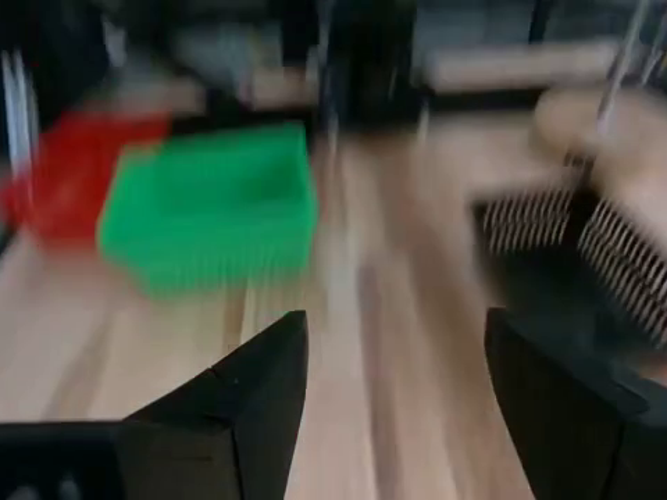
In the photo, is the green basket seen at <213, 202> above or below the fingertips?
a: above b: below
a

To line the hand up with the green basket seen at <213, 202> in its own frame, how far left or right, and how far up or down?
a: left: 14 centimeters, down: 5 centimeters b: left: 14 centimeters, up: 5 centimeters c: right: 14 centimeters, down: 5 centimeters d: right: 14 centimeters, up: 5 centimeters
a

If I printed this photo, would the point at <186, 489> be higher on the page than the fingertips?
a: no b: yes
a

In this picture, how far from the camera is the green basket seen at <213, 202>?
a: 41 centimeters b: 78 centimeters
a

